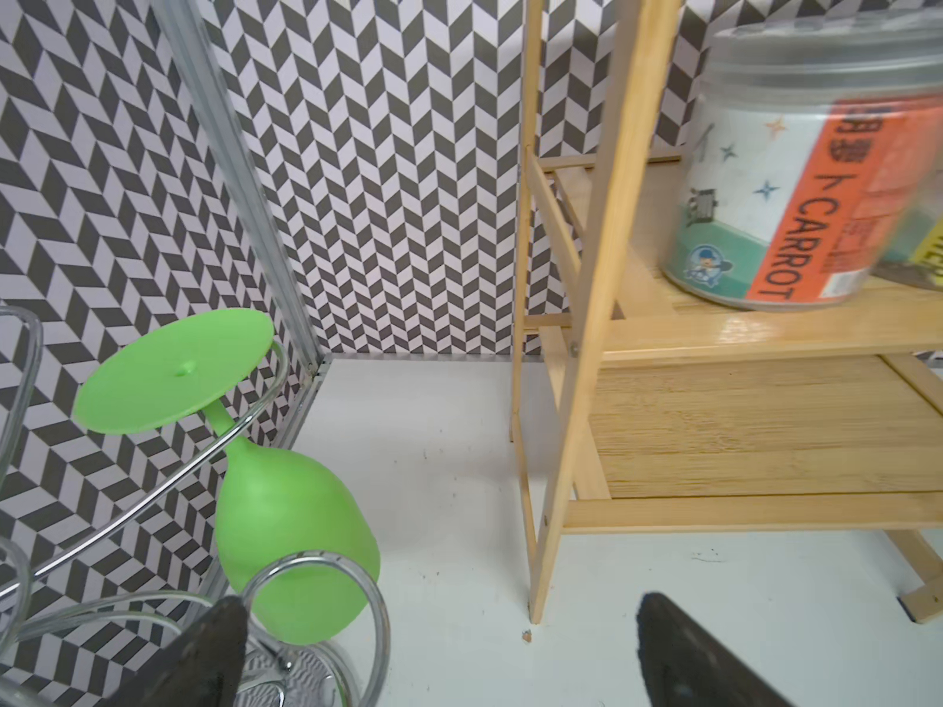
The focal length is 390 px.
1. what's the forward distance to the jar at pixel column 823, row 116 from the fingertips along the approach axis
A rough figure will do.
8 cm
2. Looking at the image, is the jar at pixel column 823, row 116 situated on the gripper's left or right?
Right
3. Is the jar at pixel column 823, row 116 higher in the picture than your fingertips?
Yes
